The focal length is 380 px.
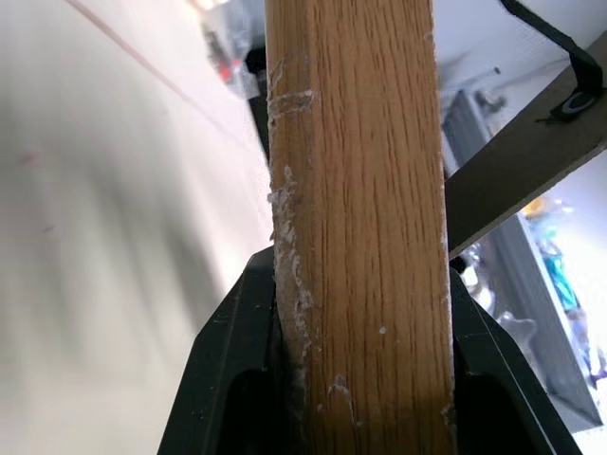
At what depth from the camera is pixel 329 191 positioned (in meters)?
0.06

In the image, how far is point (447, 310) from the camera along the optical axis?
2.38 inches

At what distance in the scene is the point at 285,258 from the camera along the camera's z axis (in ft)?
0.21

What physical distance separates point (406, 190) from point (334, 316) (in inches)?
0.94

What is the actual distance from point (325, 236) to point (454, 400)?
34 mm

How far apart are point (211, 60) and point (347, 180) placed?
607 mm

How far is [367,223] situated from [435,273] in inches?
0.54

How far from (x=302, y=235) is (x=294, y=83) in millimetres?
27

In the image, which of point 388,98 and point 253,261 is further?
point 253,261

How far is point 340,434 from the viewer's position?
0.191 feet

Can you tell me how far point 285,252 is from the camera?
6.3 centimetres

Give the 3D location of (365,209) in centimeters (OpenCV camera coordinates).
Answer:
(1.0, -0.3, 6.1)

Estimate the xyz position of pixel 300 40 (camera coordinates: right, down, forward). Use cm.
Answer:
(-0.1, -3.4, 6.6)

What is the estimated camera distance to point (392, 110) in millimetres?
64

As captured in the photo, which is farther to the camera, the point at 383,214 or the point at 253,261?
the point at 253,261

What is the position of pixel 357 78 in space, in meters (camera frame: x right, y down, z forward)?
(0.009, -0.026, 0.065)

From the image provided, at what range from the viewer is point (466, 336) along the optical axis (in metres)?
0.06

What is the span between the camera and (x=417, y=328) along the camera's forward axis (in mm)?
59

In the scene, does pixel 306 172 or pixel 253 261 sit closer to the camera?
pixel 306 172

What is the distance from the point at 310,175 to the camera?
63 millimetres

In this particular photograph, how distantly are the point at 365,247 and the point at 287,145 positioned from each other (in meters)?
0.02
